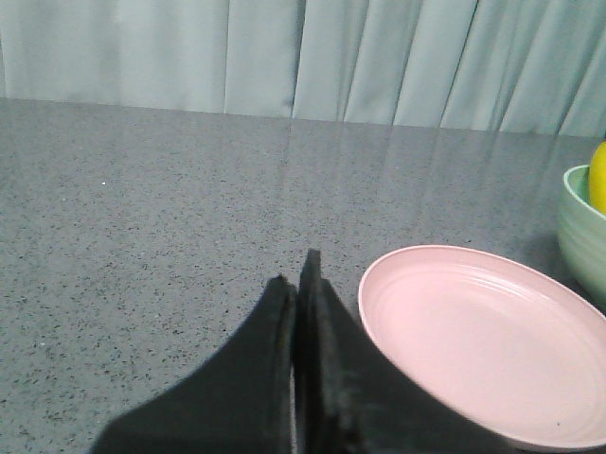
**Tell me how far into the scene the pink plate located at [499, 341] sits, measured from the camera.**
34.9cm.

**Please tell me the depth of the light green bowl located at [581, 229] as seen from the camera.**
38.4cm.

